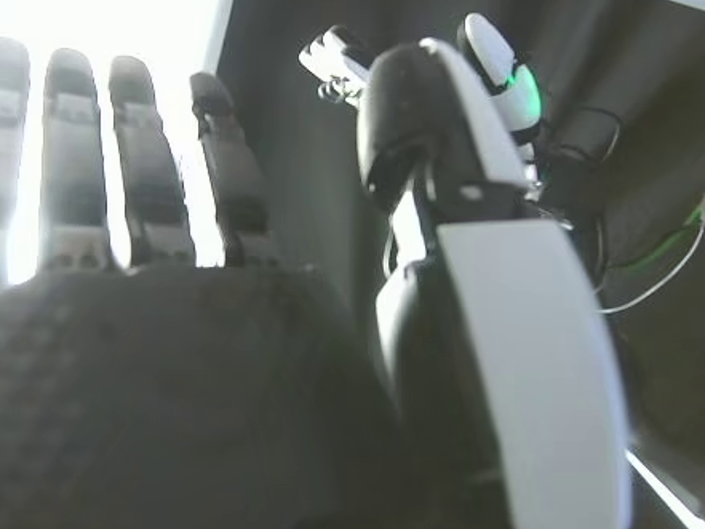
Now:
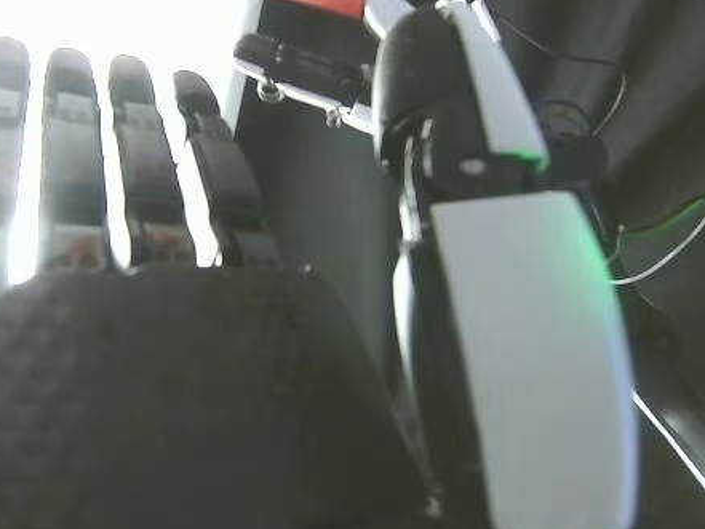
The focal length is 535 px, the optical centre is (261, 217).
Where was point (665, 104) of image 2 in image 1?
[628, 103]
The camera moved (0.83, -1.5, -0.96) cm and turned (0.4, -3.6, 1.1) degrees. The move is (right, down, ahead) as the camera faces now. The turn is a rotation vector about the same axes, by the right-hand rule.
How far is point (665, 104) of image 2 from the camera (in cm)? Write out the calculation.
In image 1: (628, 103)
Lens distortion: too large to triangulate
Depth by eye ≈ 89.4 cm
